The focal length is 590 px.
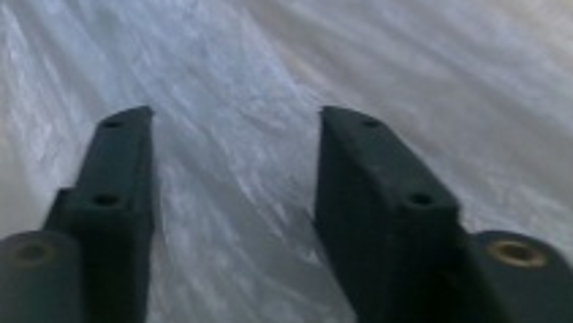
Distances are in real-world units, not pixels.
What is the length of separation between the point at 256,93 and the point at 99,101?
3.6 centimetres

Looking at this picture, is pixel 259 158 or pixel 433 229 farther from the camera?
pixel 259 158

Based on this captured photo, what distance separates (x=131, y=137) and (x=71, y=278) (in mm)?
31

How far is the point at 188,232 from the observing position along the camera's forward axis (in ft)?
0.39

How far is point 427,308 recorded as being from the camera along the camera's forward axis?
0.08m

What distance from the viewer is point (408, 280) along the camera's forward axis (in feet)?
0.26

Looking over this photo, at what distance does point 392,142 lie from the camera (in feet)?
0.29

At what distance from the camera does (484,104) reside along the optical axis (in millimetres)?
136

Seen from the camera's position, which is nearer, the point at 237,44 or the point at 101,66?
the point at 101,66

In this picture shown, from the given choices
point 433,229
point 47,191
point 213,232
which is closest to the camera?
point 433,229

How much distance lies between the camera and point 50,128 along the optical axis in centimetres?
10.5

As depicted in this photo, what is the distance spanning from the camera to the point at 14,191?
0.323 ft

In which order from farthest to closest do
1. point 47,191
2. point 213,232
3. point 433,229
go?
1. point 213,232
2. point 47,191
3. point 433,229

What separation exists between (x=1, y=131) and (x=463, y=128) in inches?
3.73

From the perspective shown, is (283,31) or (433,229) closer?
(433,229)

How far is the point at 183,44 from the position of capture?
13.1 cm

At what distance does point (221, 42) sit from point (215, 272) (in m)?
0.05

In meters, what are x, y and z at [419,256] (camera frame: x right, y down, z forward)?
(0.016, 0.012, 0.078)

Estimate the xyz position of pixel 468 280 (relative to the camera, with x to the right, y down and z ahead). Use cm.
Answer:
(2.0, 1.4, 7.4)

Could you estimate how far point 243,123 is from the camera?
127 mm

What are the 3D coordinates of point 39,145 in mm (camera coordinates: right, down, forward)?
(-45, -3, 103)

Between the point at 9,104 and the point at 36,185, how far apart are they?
20 millimetres
